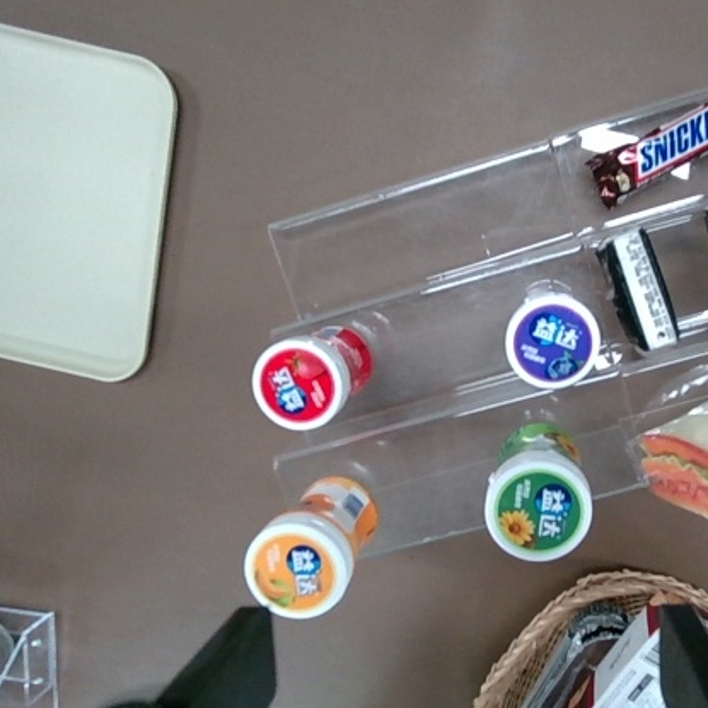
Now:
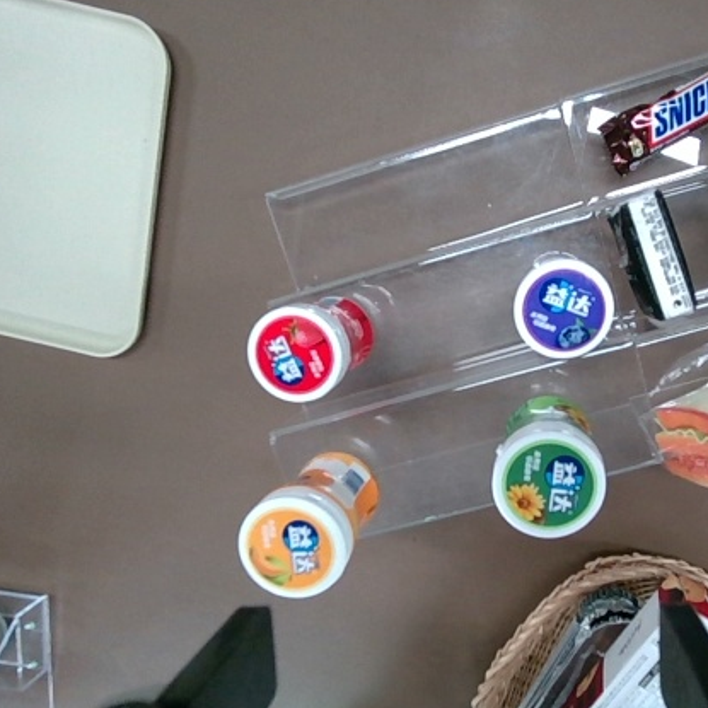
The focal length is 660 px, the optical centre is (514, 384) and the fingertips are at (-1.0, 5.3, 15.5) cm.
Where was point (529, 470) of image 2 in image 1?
[520, 497]
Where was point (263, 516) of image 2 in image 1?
[268, 541]
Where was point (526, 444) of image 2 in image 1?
[516, 473]
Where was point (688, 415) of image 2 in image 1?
[670, 442]
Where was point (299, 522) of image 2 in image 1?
[302, 547]
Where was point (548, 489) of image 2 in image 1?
[537, 515]
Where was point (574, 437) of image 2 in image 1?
[561, 466]
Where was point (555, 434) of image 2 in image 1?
[543, 463]
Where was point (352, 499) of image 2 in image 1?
[352, 523]
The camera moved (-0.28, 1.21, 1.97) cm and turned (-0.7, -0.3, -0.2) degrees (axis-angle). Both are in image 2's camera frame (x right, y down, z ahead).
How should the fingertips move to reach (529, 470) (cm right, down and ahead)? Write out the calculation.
In image 1: (520, 497)
Lens distortion: small
With the camera's turn undone = (520, 497) rotated by (0.7, 0.3, 0.2) degrees = (523, 489)
Disparity in y = 489 - 470 = 19 px
Pixels from centre = 489 - 384 = 105 px
Depth = (focal length × move down - pixels from centre × move ahead) / disparity = (660 × 1.21 - 105 × 1.97) / 19 = (798.6 - 206.85) / 19 = 591.75 / 19 = 31.1 cm
Right of the camera = (x - centre x) × depth / focal length = (529 - 514) × 31.1 / 660 = 0.7 cm
Down from the camera = (y - centre y) × depth / focal length = (470 - 384) × 31.1 / 660 = 4.1 cm
From the fingertips = (right, down, depth) - fingertips = (0.7, 4.1, 31.1) - (-1.0, 5.3, 15.5) = (1.7, -1.2, 15.6) cm
Between the fingers? no
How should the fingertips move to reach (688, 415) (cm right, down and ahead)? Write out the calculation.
In image 1: (670, 442)
Lens distortion: small
With the camera's turn undone = (670, 442) rotated by (0.7, 0.3, 0.2) degrees = (673, 435)
Disparity in y = 435 - 415 = 20 px
Pixels from centre = 435 - 384 = 51 px
Depth = (focal length × move down - pixels from centre × move ahead) / disparity = (660 × 1.21 - 51 × 1.97) / 20 = (798.6 - 100.47) / 20 = 698.13 / 20 = 34.9 cm
Right of the camera = (x - centre x) × depth / focal length = (688 - 514) × 34.9 / 660 = 9.2 cm
Down from the camera = (y - centre y) × depth / focal length = (415 - 384) × 34.9 / 660 = 1.6 cm
From the fingertips = (right, down, depth) - fingertips = (9.2, 1.6, 34.9) - (-1.0, 5.3, 15.5) = (10.2, -3.7, 19.4) cm
Between the fingers? no
